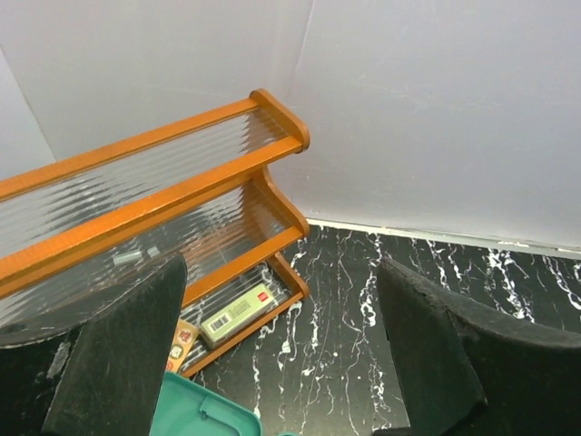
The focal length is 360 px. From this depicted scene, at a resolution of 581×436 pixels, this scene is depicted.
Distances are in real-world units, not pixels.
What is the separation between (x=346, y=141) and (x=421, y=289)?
529mm

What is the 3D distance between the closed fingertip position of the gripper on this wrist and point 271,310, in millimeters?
446

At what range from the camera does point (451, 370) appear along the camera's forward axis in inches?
3.27

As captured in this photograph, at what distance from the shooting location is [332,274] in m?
0.656

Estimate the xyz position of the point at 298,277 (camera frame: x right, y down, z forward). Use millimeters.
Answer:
(24, 95, 598)

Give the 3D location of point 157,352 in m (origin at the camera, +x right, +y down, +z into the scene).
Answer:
(-0.042, 0.044, 0.118)

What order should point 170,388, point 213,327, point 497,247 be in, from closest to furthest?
point 170,388
point 213,327
point 497,247

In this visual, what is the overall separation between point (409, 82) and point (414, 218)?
0.309 meters

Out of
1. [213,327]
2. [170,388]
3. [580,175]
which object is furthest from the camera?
[580,175]

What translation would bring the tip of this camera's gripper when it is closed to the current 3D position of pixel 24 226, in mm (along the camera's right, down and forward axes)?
(-225, -14, 158)

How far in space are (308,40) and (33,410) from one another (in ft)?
1.668

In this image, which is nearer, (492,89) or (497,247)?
(492,89)

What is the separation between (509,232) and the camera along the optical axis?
0.769 meters

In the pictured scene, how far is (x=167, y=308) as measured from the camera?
12.8 cm

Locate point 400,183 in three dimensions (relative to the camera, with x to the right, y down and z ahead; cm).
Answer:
(22.1, -6.9, 67.2)

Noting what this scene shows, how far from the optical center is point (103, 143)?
61.4 cm

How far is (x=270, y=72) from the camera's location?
0.515 metres

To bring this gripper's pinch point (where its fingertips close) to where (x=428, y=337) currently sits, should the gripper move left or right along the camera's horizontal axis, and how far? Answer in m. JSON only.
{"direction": "right", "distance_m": 0.041}

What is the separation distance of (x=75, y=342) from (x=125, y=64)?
530 millimetres

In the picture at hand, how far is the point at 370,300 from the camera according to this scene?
24.99 inches

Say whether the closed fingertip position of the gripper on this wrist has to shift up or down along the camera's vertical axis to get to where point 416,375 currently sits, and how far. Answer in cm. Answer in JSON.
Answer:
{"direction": "down", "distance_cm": 2.7}

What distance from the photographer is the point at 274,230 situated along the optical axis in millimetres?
520

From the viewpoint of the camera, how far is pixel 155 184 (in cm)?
35.6

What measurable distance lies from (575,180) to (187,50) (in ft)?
2.325

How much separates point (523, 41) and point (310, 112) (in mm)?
301

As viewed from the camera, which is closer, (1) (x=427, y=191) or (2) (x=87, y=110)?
(2) (x=87, y=110)

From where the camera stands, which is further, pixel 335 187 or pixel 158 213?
pixel 335 187
